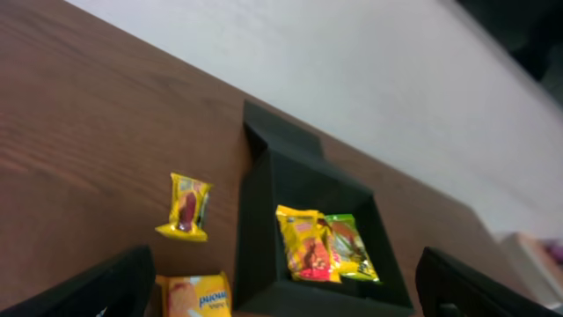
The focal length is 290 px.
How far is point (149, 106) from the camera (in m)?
0.424
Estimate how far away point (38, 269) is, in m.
0.225
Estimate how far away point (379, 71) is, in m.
0.661
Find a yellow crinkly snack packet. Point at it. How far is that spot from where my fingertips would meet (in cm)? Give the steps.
Where the fingertips would meet: pixel (281, 260), depth: about 9.5 cm
Yellow crinkly snack packet: pixel (308, 254), depth: about 35.0 cm
Ahead = object depth - fingertip depth = 35.0 - 9.5 = 25.5 cm
Right of the fingertips: about 3.0 cm
Down from the fingertips: about 8.4 cm
Distance = sqrt(ahead^2 + right^2 + down^2) = sqrt(25.5^2 + 3.0^2 + 8.4^2) = 27.0 cm
